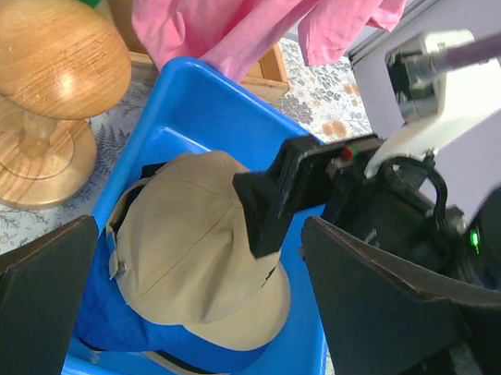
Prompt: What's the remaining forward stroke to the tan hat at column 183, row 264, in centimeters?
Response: About 6.6 centimeters, forward only.

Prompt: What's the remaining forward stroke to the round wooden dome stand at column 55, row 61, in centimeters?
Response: About 15.4 centimeters, forward only.

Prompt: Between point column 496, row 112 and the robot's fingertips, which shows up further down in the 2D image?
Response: The robot's fingertips are further down in the 2D image.

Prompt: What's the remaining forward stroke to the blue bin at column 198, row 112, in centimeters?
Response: About 33.9 centimeters, forward only.

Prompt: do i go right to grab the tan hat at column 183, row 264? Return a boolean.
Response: False

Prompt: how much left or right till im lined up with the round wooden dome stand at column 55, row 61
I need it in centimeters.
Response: I'd say 10.8 centimeters to the left.

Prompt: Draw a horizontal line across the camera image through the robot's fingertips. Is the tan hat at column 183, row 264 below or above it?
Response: The tan hat at column 183, row 264 appears below the robot's fingertips in the camera image.

